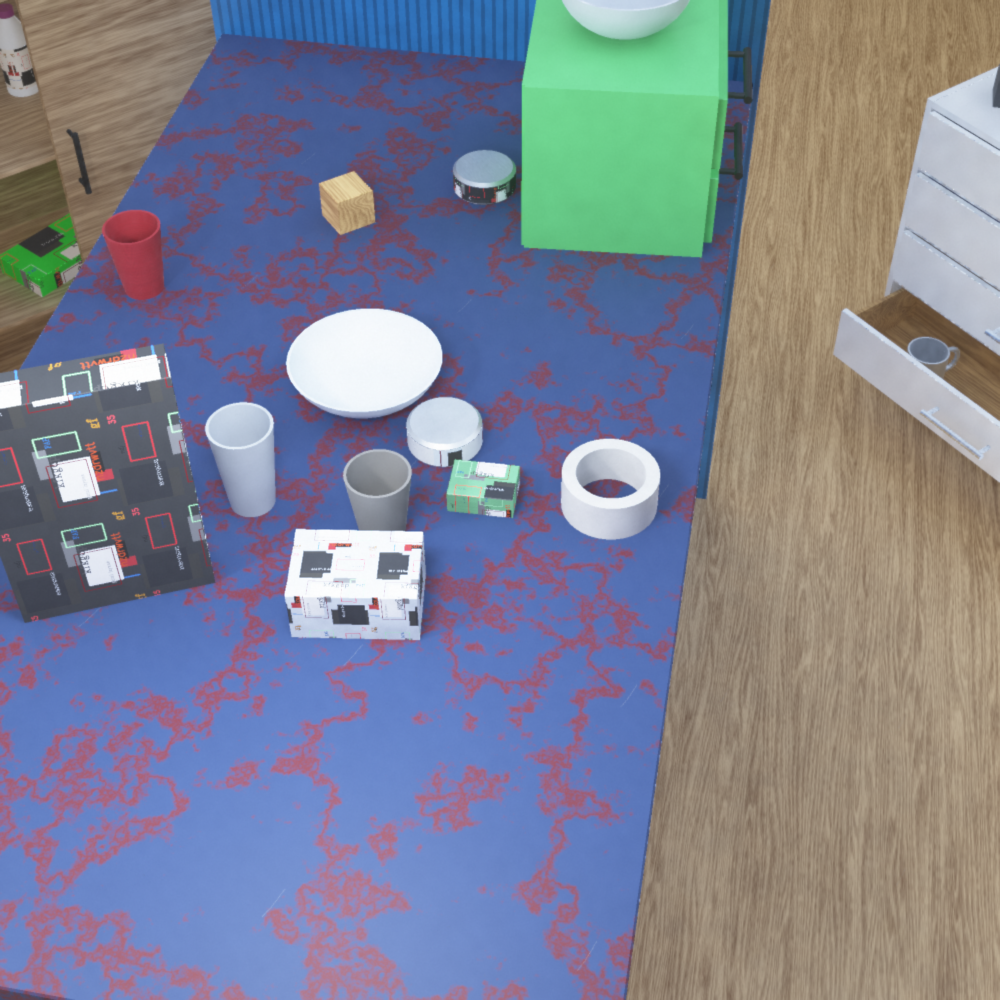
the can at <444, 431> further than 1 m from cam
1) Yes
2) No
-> 1) Yes
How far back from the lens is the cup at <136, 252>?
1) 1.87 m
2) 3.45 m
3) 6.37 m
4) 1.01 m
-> 1) 1.87 m
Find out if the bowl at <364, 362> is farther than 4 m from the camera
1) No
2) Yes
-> 1) No
